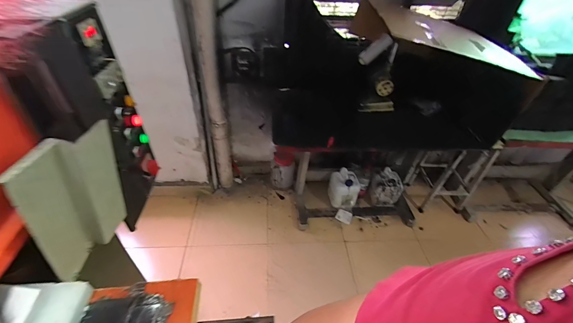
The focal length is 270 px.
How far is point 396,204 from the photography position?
1.99m

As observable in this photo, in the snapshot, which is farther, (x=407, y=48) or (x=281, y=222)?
(x=281, y=222)

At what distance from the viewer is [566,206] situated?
204.9 cm

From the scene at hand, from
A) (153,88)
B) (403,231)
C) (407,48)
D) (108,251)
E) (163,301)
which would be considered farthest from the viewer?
(403,231)

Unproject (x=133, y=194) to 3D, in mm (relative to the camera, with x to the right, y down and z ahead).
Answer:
(-400, 86, 704)

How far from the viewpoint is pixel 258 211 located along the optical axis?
193.6 centimetres

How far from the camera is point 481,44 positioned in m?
1.15

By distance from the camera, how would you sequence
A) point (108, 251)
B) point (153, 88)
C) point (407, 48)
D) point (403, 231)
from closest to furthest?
point (108, 251), point (407, 48), point (153, 88), point (403, 231)

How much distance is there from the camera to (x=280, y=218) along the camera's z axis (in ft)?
6.21

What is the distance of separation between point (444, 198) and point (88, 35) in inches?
91.06

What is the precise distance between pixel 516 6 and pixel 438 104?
1.624ft

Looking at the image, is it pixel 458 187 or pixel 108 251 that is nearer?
pixel 108 251

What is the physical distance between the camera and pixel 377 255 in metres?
1.76

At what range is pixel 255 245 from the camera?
5.620 ft

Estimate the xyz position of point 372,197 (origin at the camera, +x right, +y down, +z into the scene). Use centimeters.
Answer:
(64.1, 26.8, 200.6)

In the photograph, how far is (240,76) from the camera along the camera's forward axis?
156.7 centimetres

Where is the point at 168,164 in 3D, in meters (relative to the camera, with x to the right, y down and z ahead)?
(-0.778, 0.017, 1.766)

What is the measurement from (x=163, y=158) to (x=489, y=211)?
2.36 metres

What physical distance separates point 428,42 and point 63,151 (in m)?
1.17

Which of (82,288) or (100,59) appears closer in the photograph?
(82,288)

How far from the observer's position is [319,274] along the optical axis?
5.406 feet

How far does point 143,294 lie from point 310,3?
4.802ft

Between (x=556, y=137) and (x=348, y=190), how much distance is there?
3.721 feet
